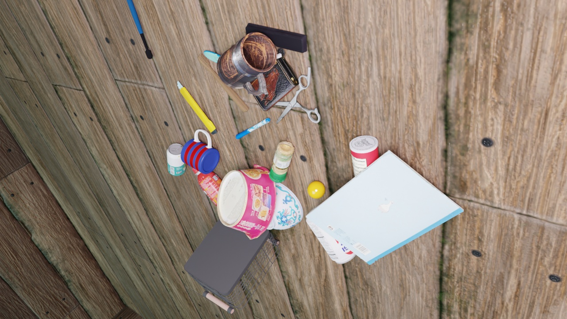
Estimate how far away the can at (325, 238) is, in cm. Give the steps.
Endpoints: (306, 216), (349, 261)
True size ≈ 14.6 cm
Apparent size = √((349 - 306)² + (261 - 216)²) = 62 px
Focal length ≈ 410 px
Distance = focal length × true size / apparent size = 410 × 14.6 / 62 = 96.5 cm
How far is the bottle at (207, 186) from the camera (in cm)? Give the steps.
Endpoints: (192, 169), (216, 201)
True size ≈ 11.7 cm
Apparent size = √((216 - 192)² + (201 - 169)²) = 40 px
Distance = focal length × true size / apparent size = 410 × 11.7 / 40 = 119.9 cm
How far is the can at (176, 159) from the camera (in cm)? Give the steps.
Endpoints: (173, 143), (177, 176)
True size ≈ 10.0 cm
Apparent size = √((177 - 173)² + (176 - 143)²) = 33 px
Distance = focal length × true size / apparent size = 410 × 10.0 / 33 = 124.2 cm
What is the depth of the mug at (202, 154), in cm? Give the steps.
Endpoints: (186, 142), (218, 163)
True size ≈ 10.5 cm
Apparent size = √((218 - 186)² + (163 - 142)²) = 38 px
Distance = focal length × true size / apparent size = 410 × 10.5 / 38 = 113.3 cm
